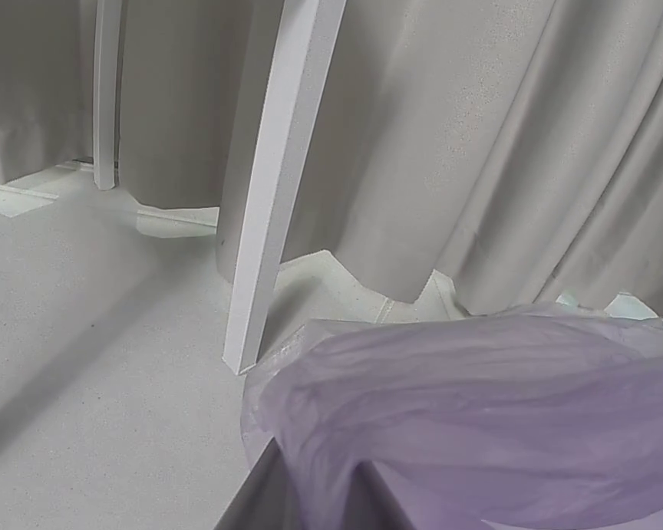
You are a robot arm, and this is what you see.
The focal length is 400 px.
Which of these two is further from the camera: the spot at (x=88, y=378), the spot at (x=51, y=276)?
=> The spot at (x=51, y=276)
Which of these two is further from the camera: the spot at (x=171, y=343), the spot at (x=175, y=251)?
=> The spot at (x=175, y=251)
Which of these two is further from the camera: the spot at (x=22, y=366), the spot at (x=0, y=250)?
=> The spot at (x=0, y=250)
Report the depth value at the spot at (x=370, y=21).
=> 34.9 cm
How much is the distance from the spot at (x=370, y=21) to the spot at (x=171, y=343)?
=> 38.7 cm
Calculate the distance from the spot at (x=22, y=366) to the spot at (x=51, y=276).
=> 12.9 cm
